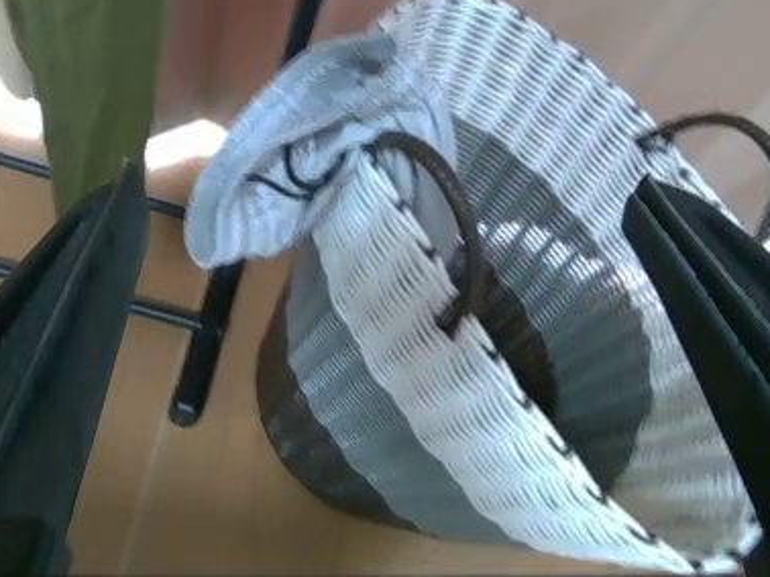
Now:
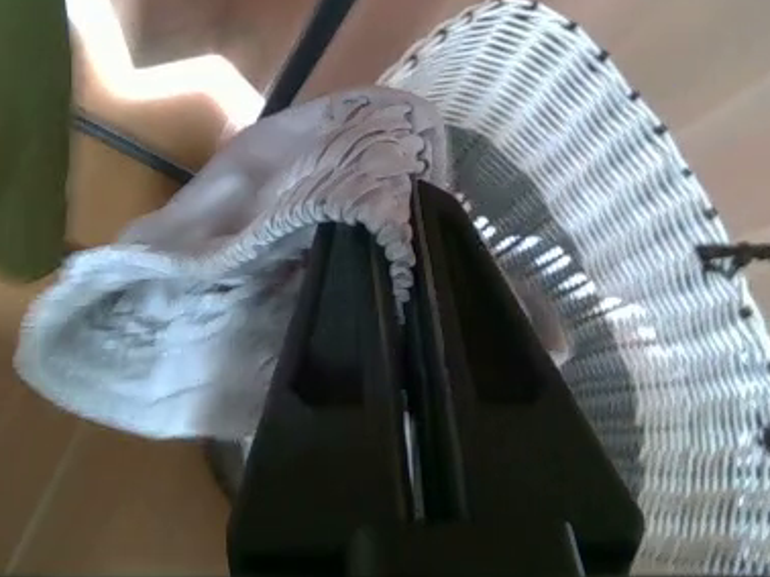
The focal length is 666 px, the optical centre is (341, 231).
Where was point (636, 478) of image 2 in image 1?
[648, 349]
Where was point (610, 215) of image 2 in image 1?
[564, 142]
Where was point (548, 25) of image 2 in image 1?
[475, 3]
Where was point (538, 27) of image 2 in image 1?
[467, 7]
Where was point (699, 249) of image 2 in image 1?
[637, 140]
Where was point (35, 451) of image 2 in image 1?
[123, 472]
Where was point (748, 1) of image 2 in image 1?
out of view
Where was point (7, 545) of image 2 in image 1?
[115, 560]
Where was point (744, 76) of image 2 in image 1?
[643, 24]
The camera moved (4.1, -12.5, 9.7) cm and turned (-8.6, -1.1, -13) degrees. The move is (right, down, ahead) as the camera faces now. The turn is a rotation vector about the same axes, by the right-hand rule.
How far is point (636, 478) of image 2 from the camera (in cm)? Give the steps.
In image 1: (648, 349)
Lens distortion: small
Without the rotation = (648, 349) rotated by (8.6, 1.1, 13) degrees = (634, 315)
Parallax in y = 315 − 478 = -163 px
Pixels from centre = 315 − 231 = 84 px
Depth = (focal length × move down − pixels from centre × move ahead) / parallax = (666 × (-12.5) − 84 × 9.7) / (-163) = (-8325 − 814.8) / (-163) = -9139.8 / (-163) = 56.1 cm
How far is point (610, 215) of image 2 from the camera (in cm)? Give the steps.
In image 1: (564, 142)
Lens distortion: small
Without the rotation = (564, 142) rotated by (8.6, 1.1, 13) degrees = (611, 94)
Parallax in y = 94 − 215 = -121 px
Pixels from centre = 94 − 231 = -137 px
Depth = (focal length × move down − pixels from centre × move ahead) / parallax = (666 × (-12.5) − (-137) × 9.7) / (-121) = (-8325 − (-1328.9)) / (-121) = -6996.1 / (-121) = 57.8 cm
